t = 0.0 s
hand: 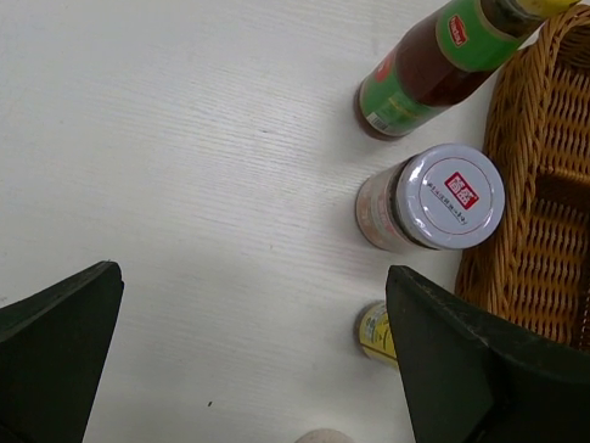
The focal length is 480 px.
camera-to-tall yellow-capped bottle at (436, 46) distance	25.1 centimeters.
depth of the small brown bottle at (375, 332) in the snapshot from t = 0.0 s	31.6 centimeters.
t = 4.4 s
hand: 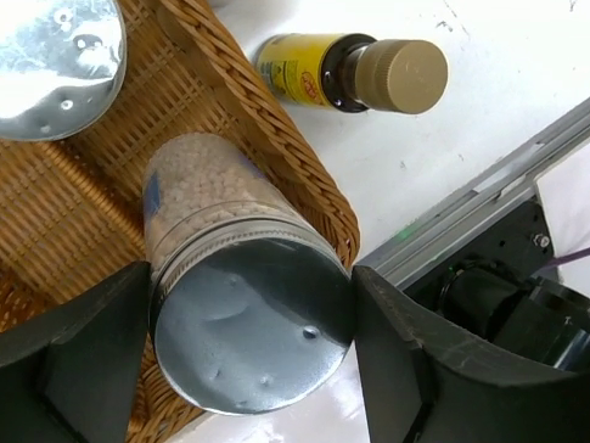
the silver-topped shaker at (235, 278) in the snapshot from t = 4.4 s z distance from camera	12.3 centimeters.
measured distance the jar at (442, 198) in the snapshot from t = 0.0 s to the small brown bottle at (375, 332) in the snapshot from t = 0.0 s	10.0 centimeters.
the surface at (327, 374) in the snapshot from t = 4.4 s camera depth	14.0 centimeters.
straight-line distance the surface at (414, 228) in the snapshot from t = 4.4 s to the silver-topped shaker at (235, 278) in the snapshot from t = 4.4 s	30.2 centimeters.
